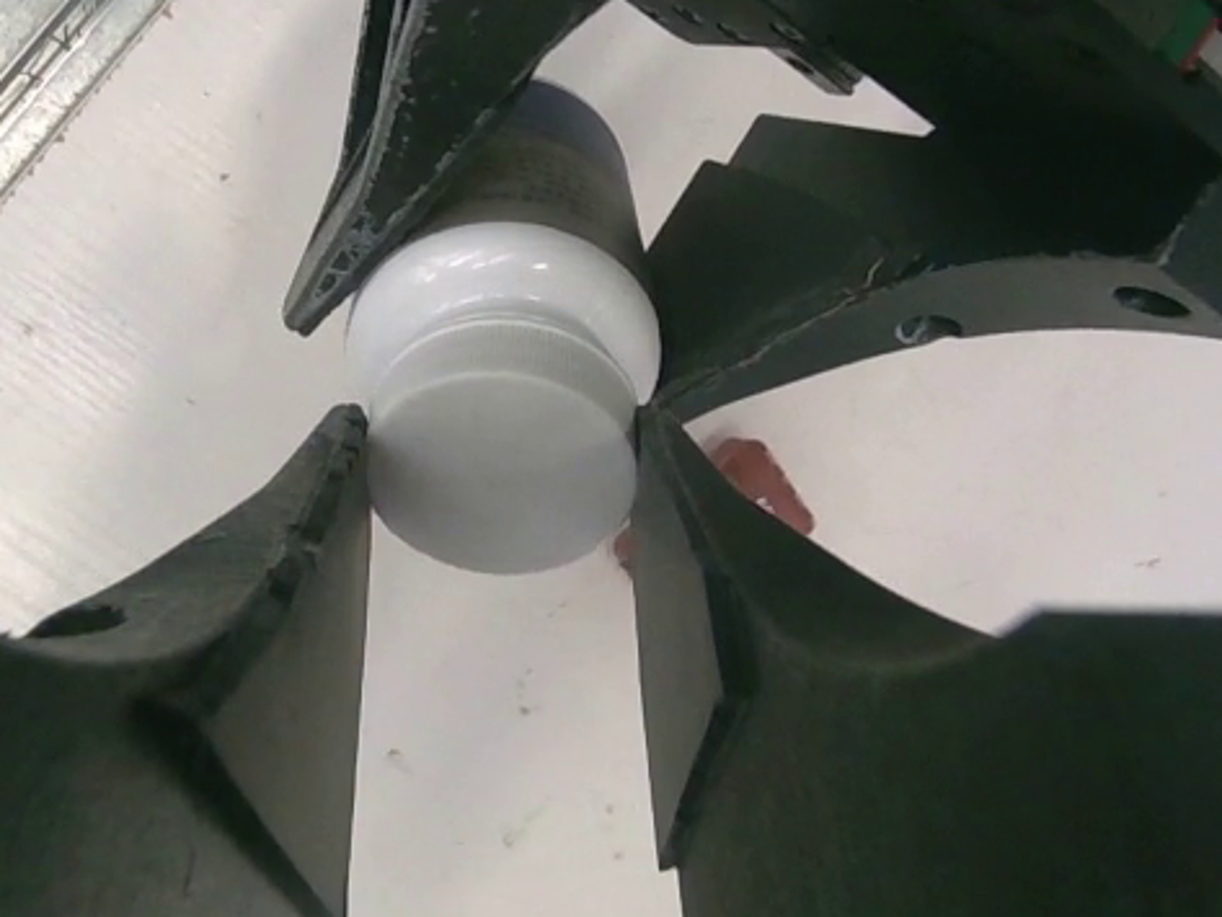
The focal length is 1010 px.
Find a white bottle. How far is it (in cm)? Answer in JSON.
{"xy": [505, 347], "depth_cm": 13.5}
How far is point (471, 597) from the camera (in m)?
0.31
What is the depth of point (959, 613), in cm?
37.0
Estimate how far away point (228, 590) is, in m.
0.08
